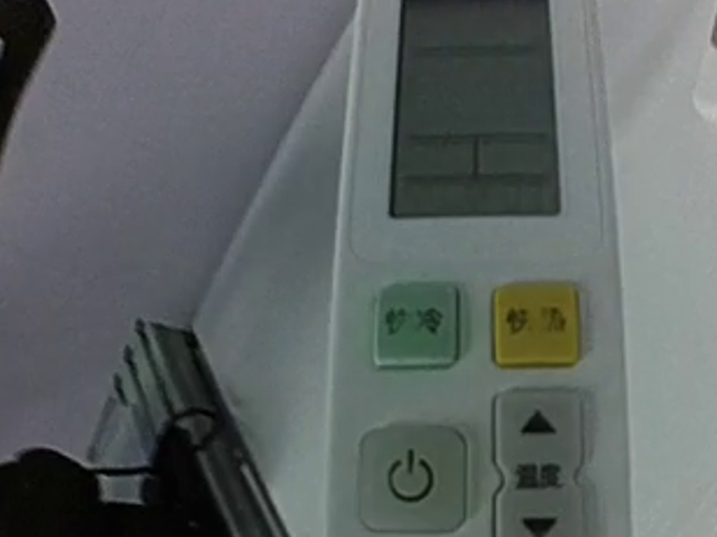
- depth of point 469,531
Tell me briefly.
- Close to 8.4 cm.
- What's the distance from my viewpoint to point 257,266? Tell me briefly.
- The camera is 54.9 cm from point 257,266.
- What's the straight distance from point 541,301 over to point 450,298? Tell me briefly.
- 1.1 cm
